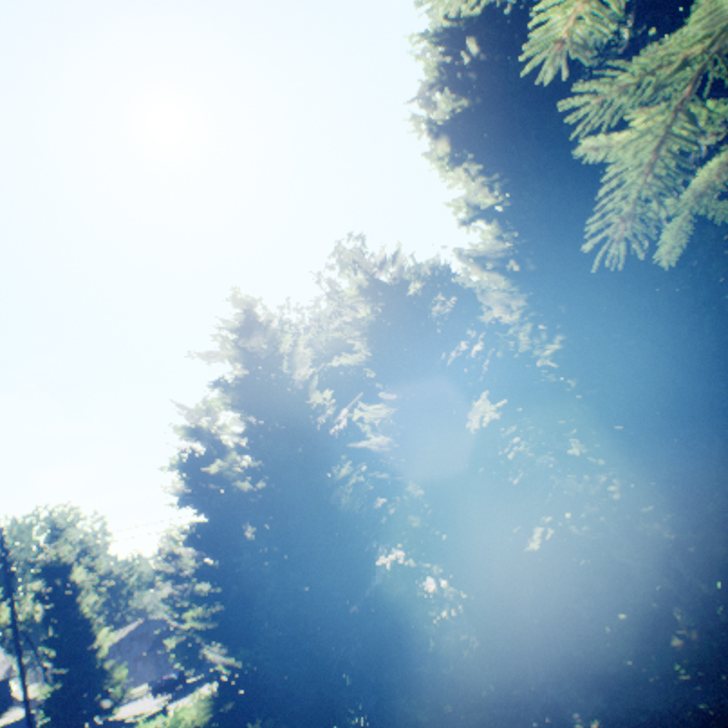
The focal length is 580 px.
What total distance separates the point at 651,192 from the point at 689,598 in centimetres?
895

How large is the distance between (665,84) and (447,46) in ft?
45.3

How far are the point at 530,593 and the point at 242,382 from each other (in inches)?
382

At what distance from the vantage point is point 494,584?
13.0 meters

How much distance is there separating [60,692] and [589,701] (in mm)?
46647

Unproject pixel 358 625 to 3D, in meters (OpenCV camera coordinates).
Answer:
(-0.14, 7.22, 15.93)

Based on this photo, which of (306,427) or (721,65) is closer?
(721,65)

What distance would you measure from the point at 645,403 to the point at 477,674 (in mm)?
6697

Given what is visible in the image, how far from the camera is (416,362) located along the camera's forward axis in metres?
14.3

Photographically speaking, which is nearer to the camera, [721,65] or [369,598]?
[721,65]

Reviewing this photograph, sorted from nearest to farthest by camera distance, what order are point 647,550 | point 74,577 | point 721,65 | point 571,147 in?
point 721,65
point 647,550
point 571,147
point 74,577

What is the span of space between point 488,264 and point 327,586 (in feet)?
31.1

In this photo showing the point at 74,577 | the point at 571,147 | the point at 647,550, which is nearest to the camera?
the point at 647,550

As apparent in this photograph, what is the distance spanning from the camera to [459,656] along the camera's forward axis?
483 inches

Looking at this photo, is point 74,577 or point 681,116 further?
point 74,577

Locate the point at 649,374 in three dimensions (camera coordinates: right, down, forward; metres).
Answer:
(4.83, 0.19, 9.71)

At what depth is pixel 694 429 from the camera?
10.6m

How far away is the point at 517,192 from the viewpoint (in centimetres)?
1078

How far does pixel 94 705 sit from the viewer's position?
4632cm

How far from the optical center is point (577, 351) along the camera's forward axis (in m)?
10.00

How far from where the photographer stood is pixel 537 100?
11306 millimetres

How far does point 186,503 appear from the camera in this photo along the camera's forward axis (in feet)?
63.9

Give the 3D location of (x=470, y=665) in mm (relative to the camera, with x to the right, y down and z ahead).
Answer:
(2181, 6153, 11764)
